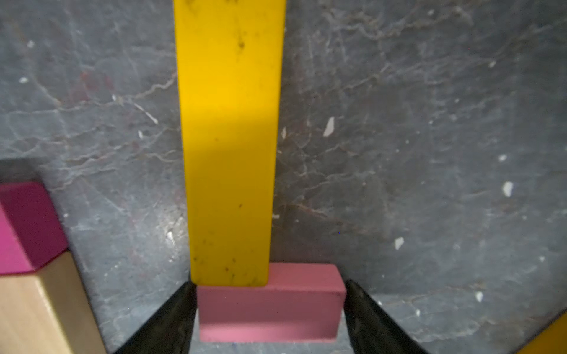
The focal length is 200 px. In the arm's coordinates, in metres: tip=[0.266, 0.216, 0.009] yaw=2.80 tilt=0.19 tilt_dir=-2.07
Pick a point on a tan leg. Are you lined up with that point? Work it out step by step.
Tan leg: at (40, 312)
Spot straight below the gripper: (276, 290)
Offset right in the image ≈ -0.092 m
Offset up in the image ≈ 0.005 m, after correcting for the viewing angle (in raw pixels, the point is below the landing spot)
Image right, in the arm's axes = (cos(yaw), sin(yaw)) = (cos(2.80), sin(2.80)) = (-0.942, 0.335)
Image up, in the arm's axes = (-sin(yaw), cos(yaw)) = (-0.335, -0.942)
Move = offset right × image right + offset up × image up = -0.092 × (-0.942, 0.335) + 0.005 × (-0.335, -0.942) = (0.085, -0.036) m
New position = tip + move = (0.266, 0.216) + (0.085, -0.036) = (0.351, 0.180) m
Length of the move = √(0.085² + (-0.036)²) = 0.092 m
Lined up (within 0.02 m)? 0.092 ≥ 0.02, so no
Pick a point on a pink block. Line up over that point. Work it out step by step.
Pink block: at (270, 309)
Spot straight below the gripper: (276, 290)
Offset right in the image ≈ -0.002 m
Offset up in the image ≈ 0.003 m
Image right, in the arm's axes = (cos(yaw), sin(yaw)) = (cos(2.80), sin(2.80)) = (-0.942, 0.335)
Image up, in the arm's axes = (-sin(yaw), cos(yaw)) = (-0.335, -0.942)
Move = offset right × image right + offset up × image up = -0.002 × (-0.942, 0.335) + 0.003 × (-0.335, -0.942) = (0.001, -0.003) m
New position = tip + move = (0.266, 0.216) + (0.001, -0.003) = (0.267, 0.213) m
Length of the move = √(0.001² + (-0.003)²) = 0.003 m
Lined up before the move (within 0.02 m)? 0.003 < 0.02, so yes
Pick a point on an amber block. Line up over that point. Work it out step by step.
Amber block: at (229, 137)
Spot straight below the gripper: (276, 290)
Offset right in the image ≈ -0.015 m
Offset up in the image ≈ 0.069 m
Image right, in the arm's axes = (cos(yaw), sin(yaw)) = (cos(2.80), sin(2.80)) = (-0.942, 0.335)
Image up, in the arm's axes = (-sin(yaw), cos(yaw)) = (-0.335, -0.942)
Move = offset right × image right + offset up × image up = -0.015 × (-0.942, 0.335) + 0.069 × (-0.335, -0.942) = (-0.009, -0.070) m
New position = tip + move = (0.266, 0.216) + (-0.009, -0.070) = (0.257, 0.146) m
Length of the move = √((-0.009)² + (-0.070)²) = 0.071 m
Lined up before the move (within 0.02 m)? 0.071 ≥ 0.02, so no
